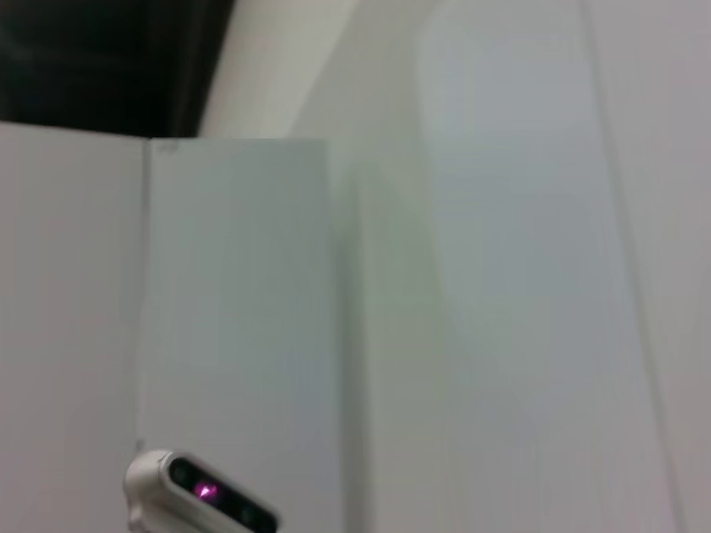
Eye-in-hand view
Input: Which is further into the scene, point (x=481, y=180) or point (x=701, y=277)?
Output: point (x=481, y=180)
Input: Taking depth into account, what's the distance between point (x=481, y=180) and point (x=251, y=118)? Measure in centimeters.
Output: 136.5
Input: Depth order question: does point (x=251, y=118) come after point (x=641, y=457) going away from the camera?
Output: yes
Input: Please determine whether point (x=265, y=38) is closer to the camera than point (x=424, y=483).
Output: no
